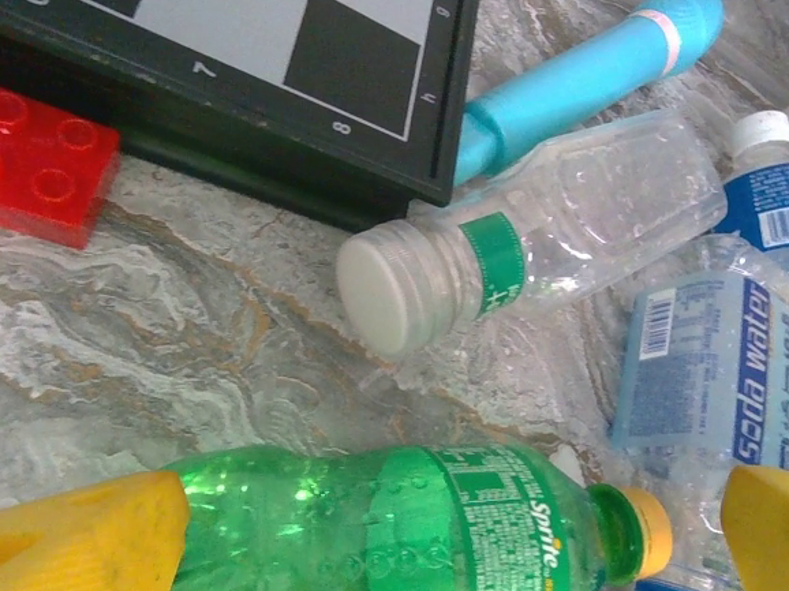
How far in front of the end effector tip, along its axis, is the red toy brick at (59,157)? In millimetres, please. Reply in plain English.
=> Projected onto the approach axis, the distance from the fingertips to the red toy brick at (59,157) comes to 73 millimetres.
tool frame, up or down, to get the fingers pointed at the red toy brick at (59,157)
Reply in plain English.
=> To aim directly at the red toy brick at (59,157), the end effector must shift, in its own frame, up.
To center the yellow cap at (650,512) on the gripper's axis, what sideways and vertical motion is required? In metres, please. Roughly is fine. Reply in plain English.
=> The sideways and vertical offset from the gripper's axis to the yellow cap at (650,512) is 0.07 metres to the right and 0.07 metres down.
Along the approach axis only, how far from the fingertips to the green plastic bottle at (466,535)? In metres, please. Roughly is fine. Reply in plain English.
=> Depth-wise, along the approach, the green plastic bottle at (466,535) lies in front of the fingers by 0.02 metres.
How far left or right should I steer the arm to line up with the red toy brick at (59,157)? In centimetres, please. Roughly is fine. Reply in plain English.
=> The side offset from the fingertips to the red toy brick at (59,157) works out to 10 centimetres to the left.
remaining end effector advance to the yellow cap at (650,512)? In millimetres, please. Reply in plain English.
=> In the gripper's forward direction, the gap from the tips to the yellow cap at (650,512) measures 62 millimetres.
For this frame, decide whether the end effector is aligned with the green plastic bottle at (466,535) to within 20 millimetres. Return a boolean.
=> false
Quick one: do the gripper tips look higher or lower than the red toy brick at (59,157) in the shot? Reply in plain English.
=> In the shot, the gripper tips appear lower than the red toy brick at (59,157).
